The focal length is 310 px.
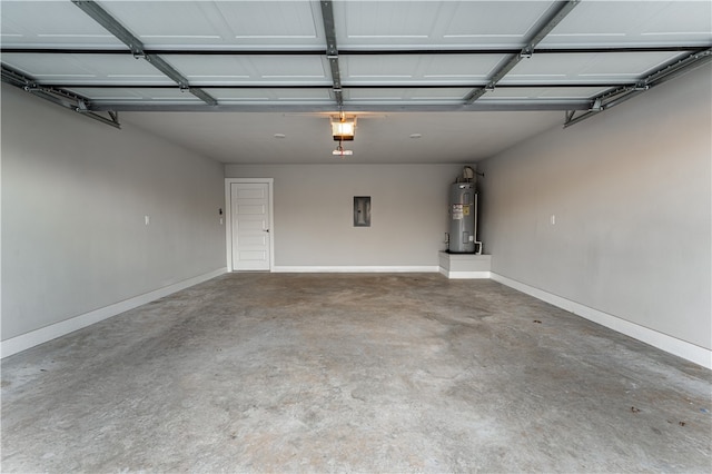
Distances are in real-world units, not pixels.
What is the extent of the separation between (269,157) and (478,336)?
16.9 ft

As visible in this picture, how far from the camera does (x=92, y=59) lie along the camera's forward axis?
2.43m

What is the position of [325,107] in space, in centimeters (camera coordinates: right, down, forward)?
(-34, -142, 340)

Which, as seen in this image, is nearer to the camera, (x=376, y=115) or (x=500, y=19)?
(x=500, y=19)

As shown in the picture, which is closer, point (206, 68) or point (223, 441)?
point (223, 441)

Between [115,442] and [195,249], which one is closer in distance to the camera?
[115,442]

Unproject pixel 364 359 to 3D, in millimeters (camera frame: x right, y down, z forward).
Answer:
(72, 1067, 2693)

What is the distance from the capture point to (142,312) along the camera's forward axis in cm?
411

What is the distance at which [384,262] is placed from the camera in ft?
24.2

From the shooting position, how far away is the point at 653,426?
1.81 meters

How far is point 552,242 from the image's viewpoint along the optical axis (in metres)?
4.51

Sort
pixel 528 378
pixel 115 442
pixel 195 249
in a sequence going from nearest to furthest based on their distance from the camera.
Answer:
pixel 115 442
pixel 528 378
pixel 195 249

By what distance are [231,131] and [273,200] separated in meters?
2.81

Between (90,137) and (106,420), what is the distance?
327 cm

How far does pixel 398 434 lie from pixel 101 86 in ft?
12.6

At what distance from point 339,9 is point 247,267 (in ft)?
20.9

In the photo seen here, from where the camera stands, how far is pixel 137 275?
436 centimetres

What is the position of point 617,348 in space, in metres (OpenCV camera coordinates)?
(2.47, 1.05, 2.92)

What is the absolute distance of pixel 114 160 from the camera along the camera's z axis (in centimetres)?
395

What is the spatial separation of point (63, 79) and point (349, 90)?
257cm

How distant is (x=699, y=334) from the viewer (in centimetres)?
260

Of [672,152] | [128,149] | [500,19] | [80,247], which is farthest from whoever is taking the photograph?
[128,149]

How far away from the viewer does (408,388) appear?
2217 mm
